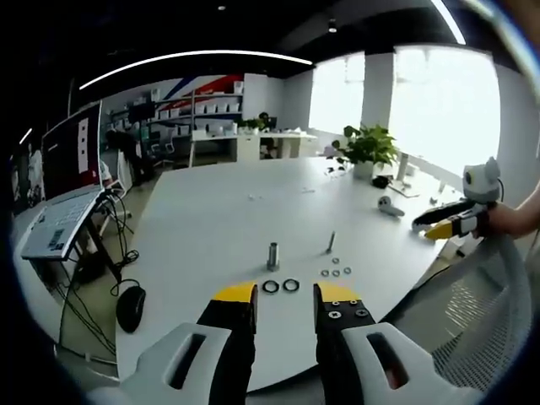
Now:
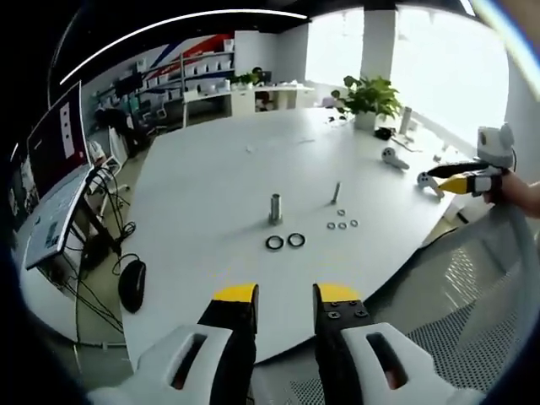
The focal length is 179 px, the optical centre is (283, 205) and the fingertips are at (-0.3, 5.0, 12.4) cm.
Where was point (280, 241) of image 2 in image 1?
[276, 285]
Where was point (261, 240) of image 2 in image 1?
[258, 283]
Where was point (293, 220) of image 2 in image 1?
[289, 267]
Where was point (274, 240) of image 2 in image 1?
[270, 285]
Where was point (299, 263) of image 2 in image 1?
[294, 307]
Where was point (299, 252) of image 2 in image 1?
[294, 296]
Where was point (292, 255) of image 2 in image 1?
[287, 299]
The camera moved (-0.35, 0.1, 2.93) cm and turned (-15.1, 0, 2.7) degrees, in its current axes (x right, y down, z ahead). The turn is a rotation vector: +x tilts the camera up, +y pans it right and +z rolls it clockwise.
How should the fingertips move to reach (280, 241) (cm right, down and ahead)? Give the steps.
Match in image 1: (276, 285)
Lens distortion: small
With the camera's turn undone = (276, 285) rotated by (15.1, 0, -2.7) degrees = (279, 234)
Disparity in y = 234 − 241 = -7 px, too small to triangulate
Estimated depth ≈ 33.9 cm
Right of the camera = (x − centre x) × depth ÷ focal length = (280 − 283) × 33.9 ÷ 179 = -0.6 cm
Down from the camera = (y − centre y) × depth ÷ focal length = (241 − 205) × 33.9 ÷ 179 = 6.8 cm
Offset = (right, down, depth) − fingertips = (-0.6, 6.8, 33.9) − (-0.3, 5.0, 12.4) = (-0.3, 1.8, 21.5) cm
Would closing now pinch that exact spot? no
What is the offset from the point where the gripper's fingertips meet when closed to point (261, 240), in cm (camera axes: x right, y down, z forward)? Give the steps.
Match in image 1: (258, 283)
Lens distortion: small
With the camera's turn undone = (258, 283) rotated by (15.1, 0, -2.7) degrees = (262, 233)
Disparity in y = 233 − 240 = -7 px, too small to triangulate
Estimated depth ≈ 34.1 cm
Right of the camera = (x − centre x) × depth ÷ focal length = (261 − 283) × 34.1 ÷ 179 = -4.2 cm
Down from the camera = (y − centre y) × depth ÷ focal length = (240 − 205) × 34.1 ÷ 179 = 6.7 cm
Offset = (right, down, depth) − fingertips = (-4.2, 6.7, 34.1) − (-0.3, 5.0, 12.4) = (-3.9, 1.7, 21.7) cm
Would closing now pinch that exact spot? no
